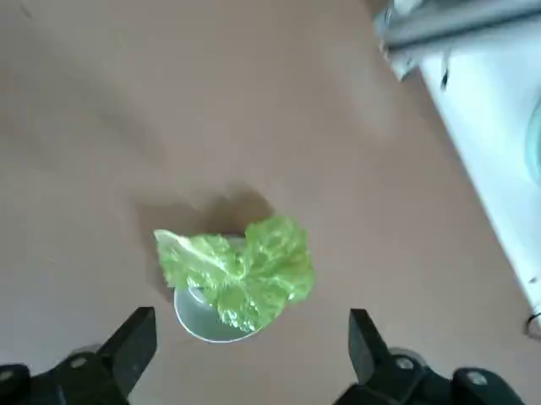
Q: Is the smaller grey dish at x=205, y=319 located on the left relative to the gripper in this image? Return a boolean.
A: True
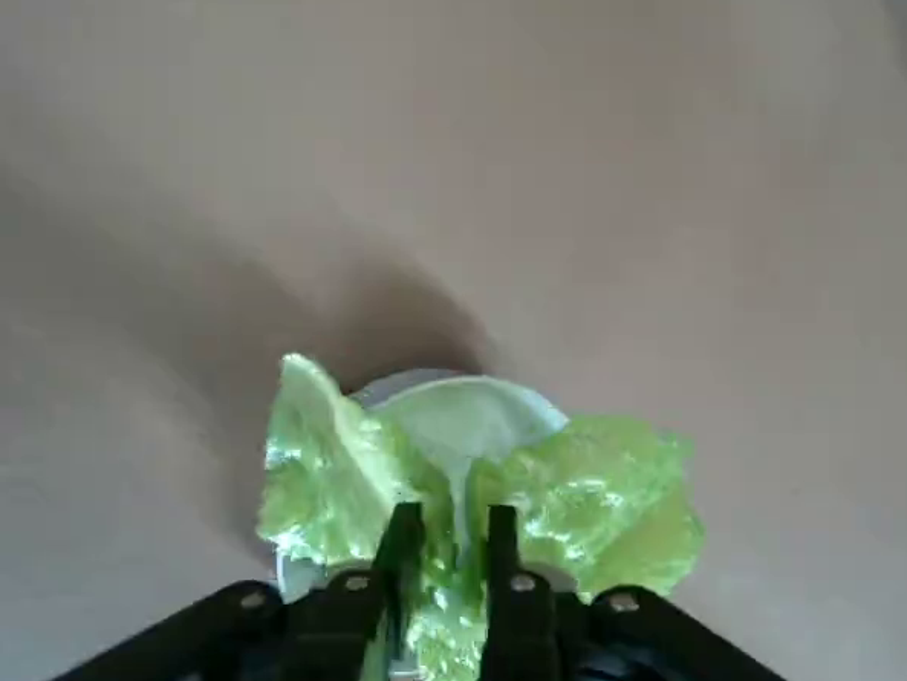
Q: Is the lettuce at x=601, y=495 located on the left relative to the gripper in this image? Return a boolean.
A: False
